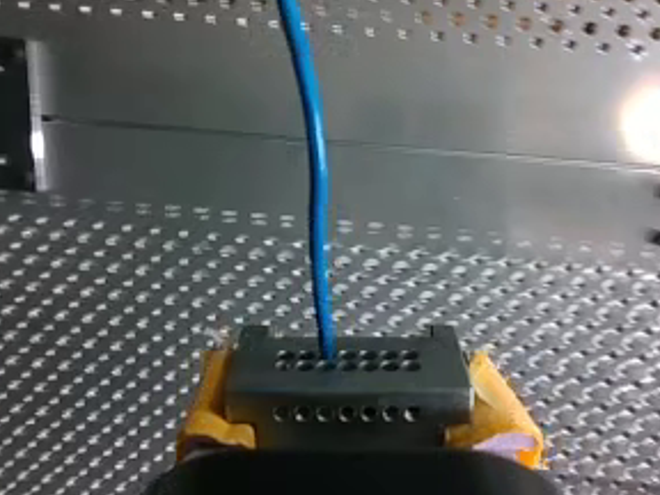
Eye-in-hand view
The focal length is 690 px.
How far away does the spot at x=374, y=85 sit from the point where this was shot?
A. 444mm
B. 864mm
A
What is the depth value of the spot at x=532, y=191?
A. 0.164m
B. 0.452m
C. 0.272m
B
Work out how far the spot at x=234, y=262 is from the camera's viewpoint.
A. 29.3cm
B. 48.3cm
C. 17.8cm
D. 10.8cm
B
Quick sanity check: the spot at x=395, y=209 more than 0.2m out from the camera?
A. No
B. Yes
B
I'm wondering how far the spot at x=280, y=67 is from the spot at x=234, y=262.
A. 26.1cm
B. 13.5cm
B
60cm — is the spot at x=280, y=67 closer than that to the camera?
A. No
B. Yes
B
